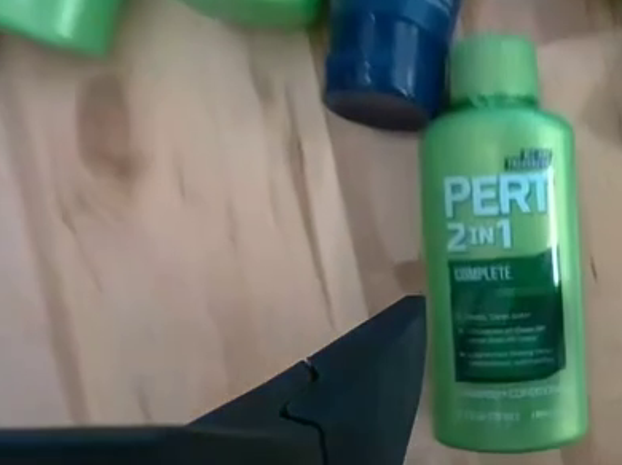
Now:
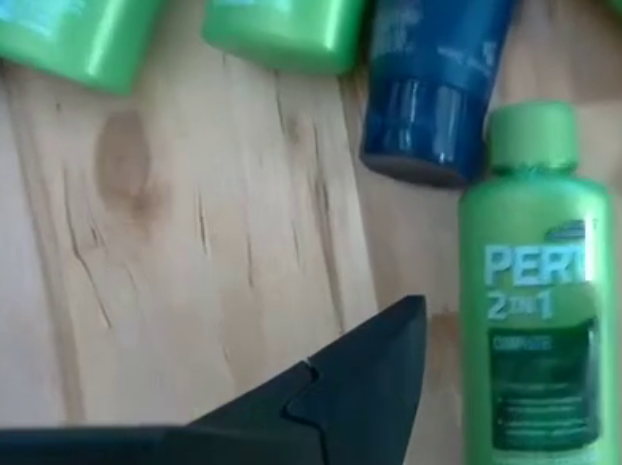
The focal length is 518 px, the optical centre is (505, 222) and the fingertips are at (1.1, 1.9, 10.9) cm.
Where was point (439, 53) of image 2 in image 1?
out of view
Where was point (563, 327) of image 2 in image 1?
[523, 255]
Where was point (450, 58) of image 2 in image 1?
out of view
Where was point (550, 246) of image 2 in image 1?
[509, 176]
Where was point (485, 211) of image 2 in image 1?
[444, 143]
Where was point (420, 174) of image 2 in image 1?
[385, 115]
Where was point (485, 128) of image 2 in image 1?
[446, 67]
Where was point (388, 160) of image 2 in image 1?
[351, 97]
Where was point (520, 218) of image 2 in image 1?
[478, 149]
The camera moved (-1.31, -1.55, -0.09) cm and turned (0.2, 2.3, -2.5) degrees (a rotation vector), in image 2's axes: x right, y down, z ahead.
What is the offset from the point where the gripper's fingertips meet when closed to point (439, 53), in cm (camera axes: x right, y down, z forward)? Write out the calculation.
In image 1: out of view, so can't triangulate
Estimated depth ≈ 12.0 cm
Right of the camera = (x - centre x) × depth / focal length = (439 - 505) × 12.0 / 518 = -1.5 cm
Down from the camera = (y - centre y) × depth / focal length = (53 - 222) × 12.0 / 518 = -3.9 cm
From the fingertips = (right, down, depth) - fingertips = (-1.5, -3.9, 12.0) - (1.1, 1.9, 10.9) = (-2.6, -5.8, 1.1) cm
Would closing now pinch that exact spot? no
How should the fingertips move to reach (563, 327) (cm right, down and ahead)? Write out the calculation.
In image 1: (523, 255)
Lens distortion: small
Corrected for the turn = (523, 255) rotated by (-0.2, -2.3, 2.5) degrees = (501, 257)
Parallax in y = 257 - 327 = -70 px
Pixels from centre = 257 - 222 = 35 px
Depth = (focal length × move down - pixels from centre × move ahead) / parallax = (518 × (-1.55) - 35 × (-0.09)) / (-70) = (-802.9 - (-3.15)) / (-70) = -799.75 / (-70) = 11.4 cm
Right of the camera = (x - centre x) × depth / focal length = (563 - 505) × 11.4 / 518 = 1.3 cm
Down from the camera = (y - centre y) × depth / focal length = (327 - 222) × 11.4 / 518 = 2.3 cm
From the fingertips = (right, down, depth) - fingertips = (1.3, 2.3, 11.4) - (1.1, 1.9, 10.9) = (0.2, 0.4, 0.5) cm
Would closing now pinch that exact spot? yes
